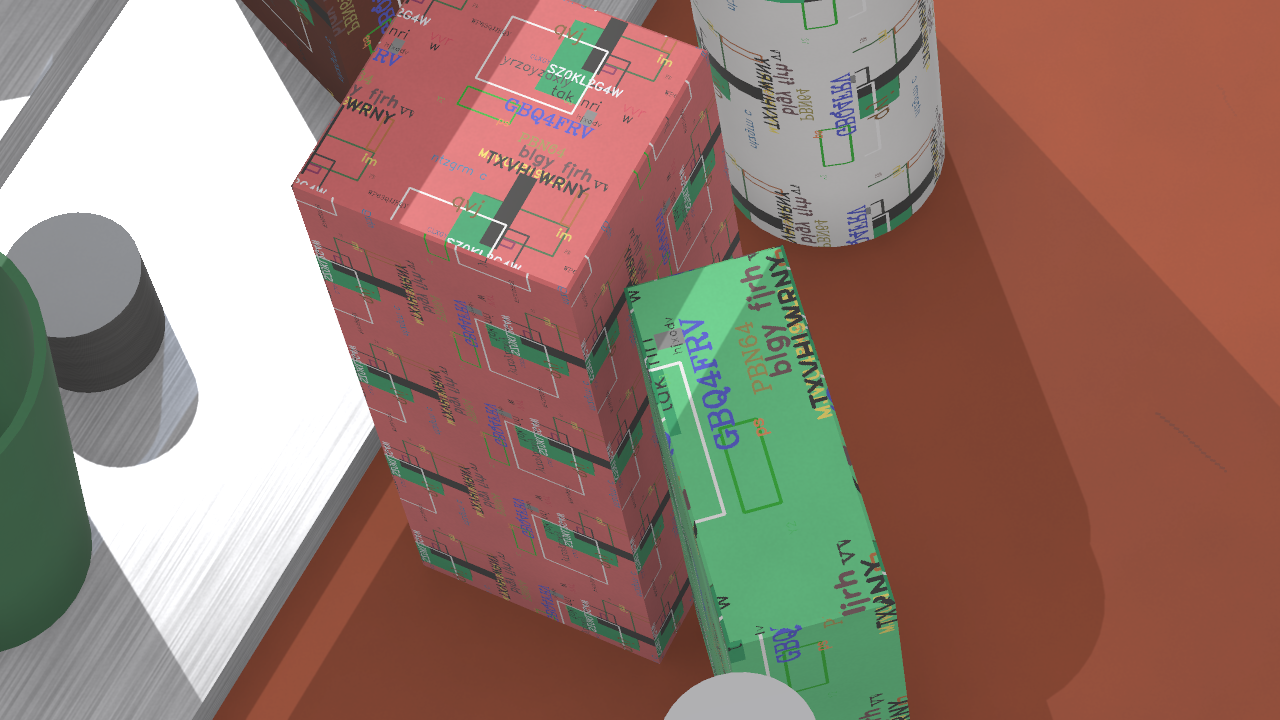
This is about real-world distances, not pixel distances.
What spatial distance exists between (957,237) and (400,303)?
22.9 centimetres

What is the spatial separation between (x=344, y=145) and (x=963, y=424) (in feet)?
0.792

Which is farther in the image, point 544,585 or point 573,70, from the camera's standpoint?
point 544,585

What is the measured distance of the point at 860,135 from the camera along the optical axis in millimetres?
1099

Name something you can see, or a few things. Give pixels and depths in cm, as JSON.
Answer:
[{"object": "box", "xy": [766, 488], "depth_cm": 92.0}]

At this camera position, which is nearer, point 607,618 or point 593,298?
point 593,298

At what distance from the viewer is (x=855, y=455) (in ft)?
3.679

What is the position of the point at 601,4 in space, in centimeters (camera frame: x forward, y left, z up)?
(118.7, 1.1, 10.2)

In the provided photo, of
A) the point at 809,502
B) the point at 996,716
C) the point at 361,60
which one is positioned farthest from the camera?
the point at 361,60

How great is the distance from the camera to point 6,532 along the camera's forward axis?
104.6cm

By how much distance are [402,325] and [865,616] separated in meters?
0.147

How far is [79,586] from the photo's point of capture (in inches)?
43.77

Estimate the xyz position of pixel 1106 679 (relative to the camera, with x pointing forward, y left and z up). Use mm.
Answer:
(1082, -122, -83)

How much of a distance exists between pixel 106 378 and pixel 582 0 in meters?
0.176

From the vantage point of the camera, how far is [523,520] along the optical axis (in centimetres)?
105.5

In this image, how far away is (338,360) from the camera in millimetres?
1139

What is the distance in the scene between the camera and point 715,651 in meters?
1.013

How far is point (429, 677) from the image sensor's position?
110.3 cm
